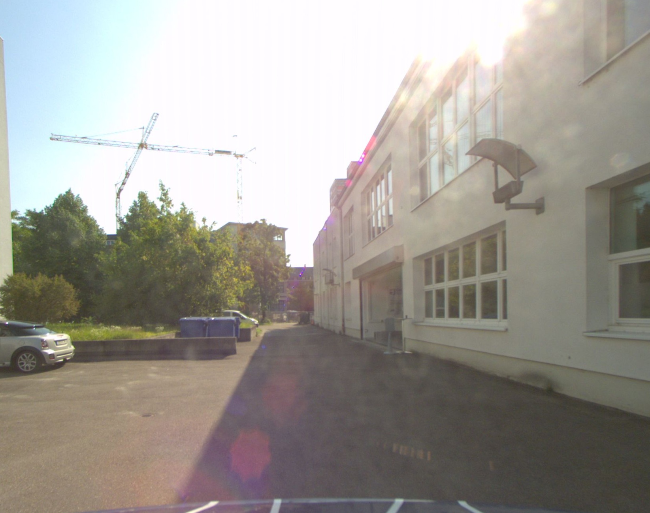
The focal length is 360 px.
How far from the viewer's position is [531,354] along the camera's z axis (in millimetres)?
6688

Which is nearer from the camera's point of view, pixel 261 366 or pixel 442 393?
pixel 442 393

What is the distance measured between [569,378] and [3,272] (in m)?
29.1

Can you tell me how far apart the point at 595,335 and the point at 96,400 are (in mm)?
8551

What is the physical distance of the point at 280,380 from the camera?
798cm

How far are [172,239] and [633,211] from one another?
1914 cm

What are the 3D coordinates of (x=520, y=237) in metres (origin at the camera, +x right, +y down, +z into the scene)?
(3.48, -0.26, 7.26)

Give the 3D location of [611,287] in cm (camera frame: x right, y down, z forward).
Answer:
(400, 51, 570)

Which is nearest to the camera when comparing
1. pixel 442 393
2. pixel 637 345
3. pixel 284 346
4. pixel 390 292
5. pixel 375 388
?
pixel 637 345

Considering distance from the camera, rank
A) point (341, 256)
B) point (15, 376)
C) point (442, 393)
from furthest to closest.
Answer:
1. point (341, 256)
2. point (15, 376)
3. point (442, 393)

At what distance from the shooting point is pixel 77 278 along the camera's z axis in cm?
3087

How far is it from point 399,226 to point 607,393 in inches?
351

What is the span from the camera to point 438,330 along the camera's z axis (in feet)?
33.2

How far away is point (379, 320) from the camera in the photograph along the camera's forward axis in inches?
753

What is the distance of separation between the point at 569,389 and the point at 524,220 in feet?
9.82

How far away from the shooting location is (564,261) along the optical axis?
6184mm

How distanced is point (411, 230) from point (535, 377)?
661cm

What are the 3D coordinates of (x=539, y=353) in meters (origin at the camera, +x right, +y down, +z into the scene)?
(3.61, 1.70, 6.51)

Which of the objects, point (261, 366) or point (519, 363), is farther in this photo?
point (261, 366)

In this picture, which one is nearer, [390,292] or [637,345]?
[637,345]

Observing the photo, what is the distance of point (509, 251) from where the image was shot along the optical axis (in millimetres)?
7482

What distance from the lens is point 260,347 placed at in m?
16.0

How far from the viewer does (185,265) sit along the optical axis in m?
19.5
